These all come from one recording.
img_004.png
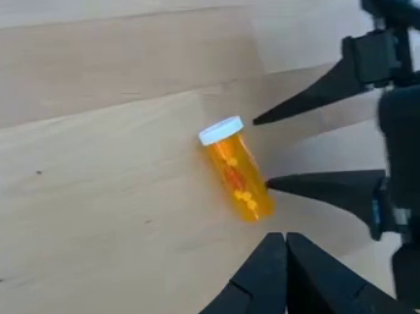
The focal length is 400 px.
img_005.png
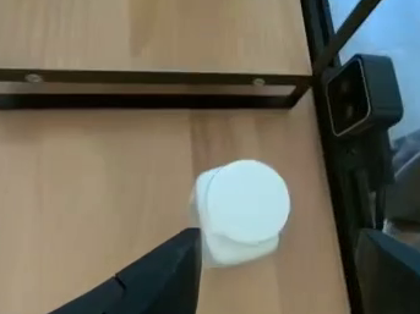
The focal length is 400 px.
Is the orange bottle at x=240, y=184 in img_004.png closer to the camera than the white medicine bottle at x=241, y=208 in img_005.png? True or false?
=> false
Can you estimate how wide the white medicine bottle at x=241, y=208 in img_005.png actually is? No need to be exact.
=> 44mm
